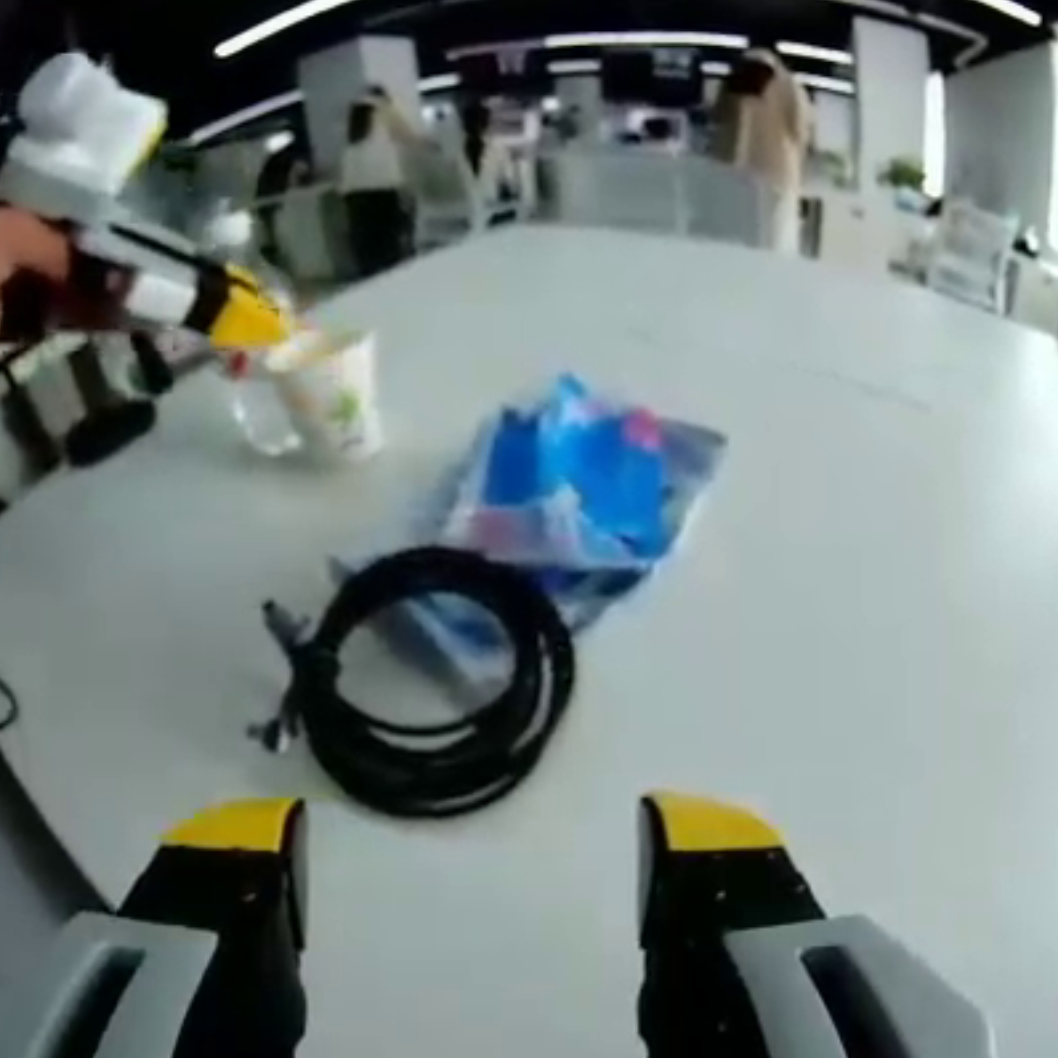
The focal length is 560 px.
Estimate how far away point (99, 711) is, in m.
0.23
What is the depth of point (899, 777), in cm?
15.9
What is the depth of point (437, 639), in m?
0.22
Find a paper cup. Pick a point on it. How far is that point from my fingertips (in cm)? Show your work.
Where the fingertips would meet: pixel (502, 779), depth ≈ 12.8 cm
Paper cup: pixel (325, 384), depth ≈ 32.5 cm
Ahead = object depth − fingertip depth = 32.5 − 12.8 = 19.7 cm
Right of the fingertips ≈ -9.0 cm
Down from the fingertips ≈ -15.5 cm
Straight-line distance = √(ahead² + right² + down²) = √(19.7² + (-9.0)² + (-15.5)²) = 26.6 cm
